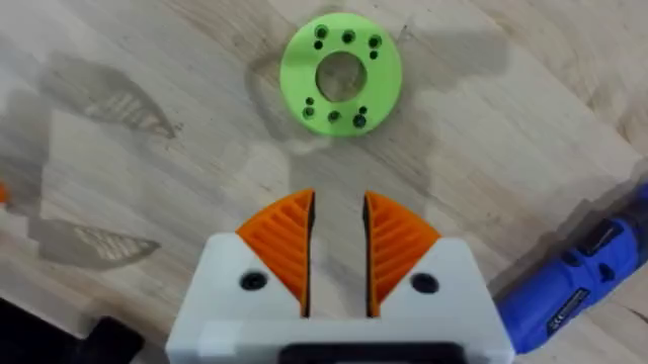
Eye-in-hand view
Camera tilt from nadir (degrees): 20
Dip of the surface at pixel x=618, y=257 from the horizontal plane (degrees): 10
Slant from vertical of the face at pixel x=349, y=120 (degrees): 82
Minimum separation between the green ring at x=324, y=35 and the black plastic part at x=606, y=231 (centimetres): 19.9
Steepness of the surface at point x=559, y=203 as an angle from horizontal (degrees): 0
